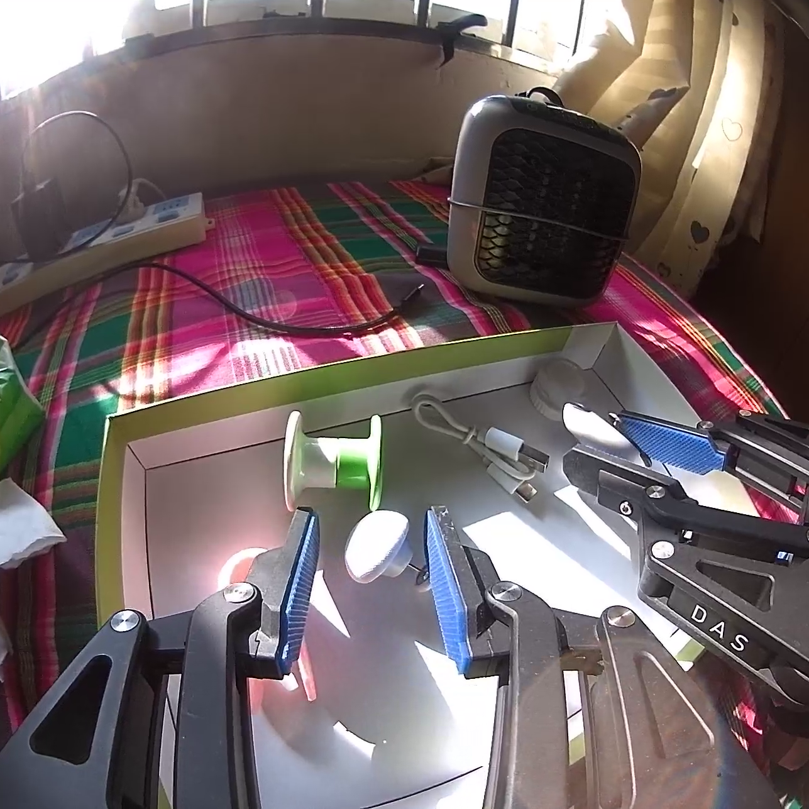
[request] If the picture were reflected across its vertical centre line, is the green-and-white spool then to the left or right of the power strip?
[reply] left
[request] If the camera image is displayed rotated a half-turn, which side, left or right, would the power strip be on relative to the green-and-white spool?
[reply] right
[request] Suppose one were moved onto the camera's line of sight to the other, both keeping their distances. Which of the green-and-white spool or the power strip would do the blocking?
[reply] the green-and-white spool
